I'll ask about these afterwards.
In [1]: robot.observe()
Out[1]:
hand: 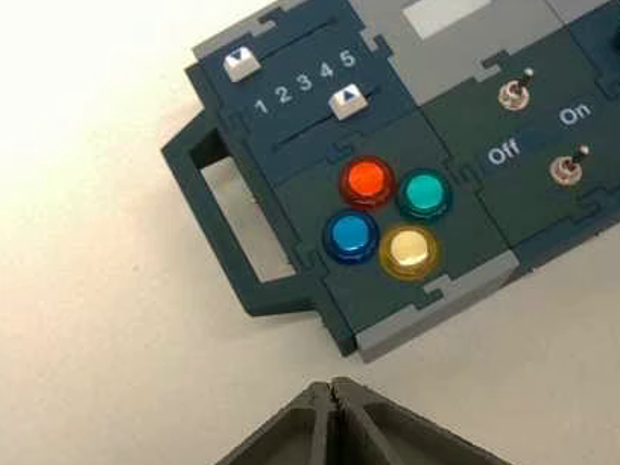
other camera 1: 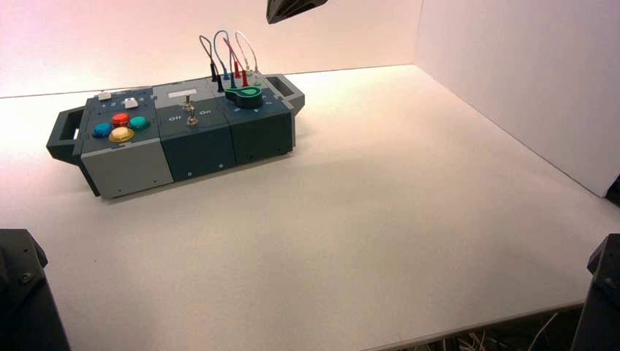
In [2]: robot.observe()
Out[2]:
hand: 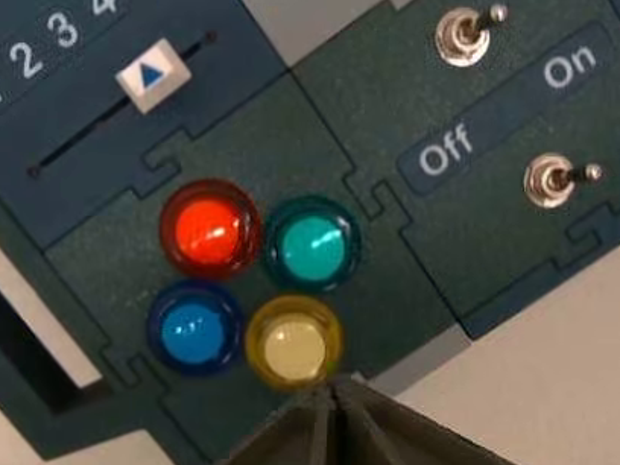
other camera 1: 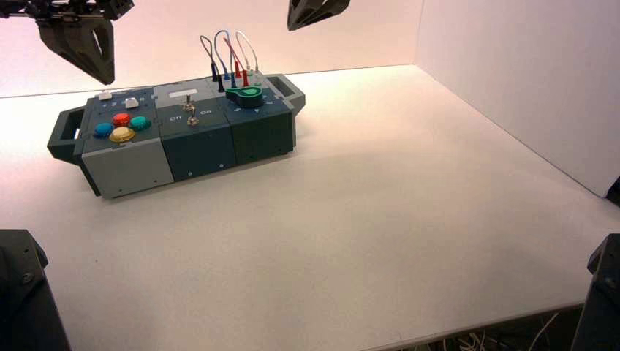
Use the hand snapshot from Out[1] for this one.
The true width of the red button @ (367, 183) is 0.030 metres.
